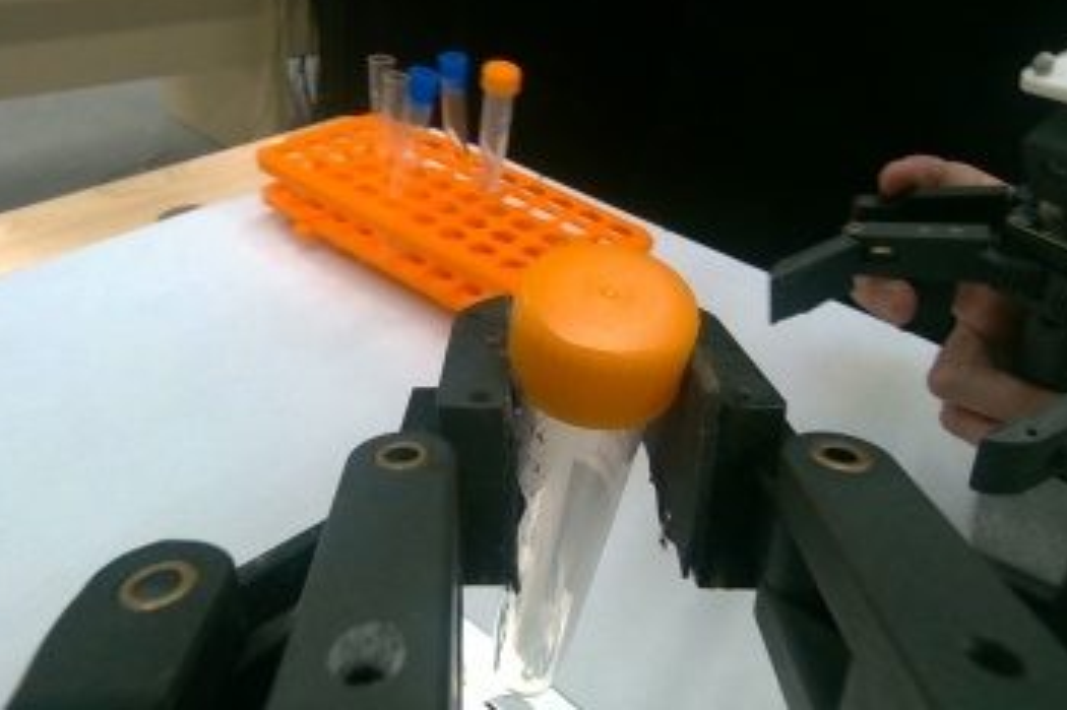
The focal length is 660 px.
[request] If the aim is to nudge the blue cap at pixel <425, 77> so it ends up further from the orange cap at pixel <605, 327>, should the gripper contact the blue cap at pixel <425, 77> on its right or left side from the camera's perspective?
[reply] Right
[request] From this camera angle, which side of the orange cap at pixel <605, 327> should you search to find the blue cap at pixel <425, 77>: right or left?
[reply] Left
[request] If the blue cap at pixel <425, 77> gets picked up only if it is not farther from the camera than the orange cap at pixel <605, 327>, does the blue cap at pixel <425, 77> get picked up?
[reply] No
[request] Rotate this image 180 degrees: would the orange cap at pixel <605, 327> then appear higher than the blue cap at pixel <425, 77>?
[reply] Yes
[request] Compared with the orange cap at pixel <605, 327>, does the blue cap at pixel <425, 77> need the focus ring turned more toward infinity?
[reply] Yes
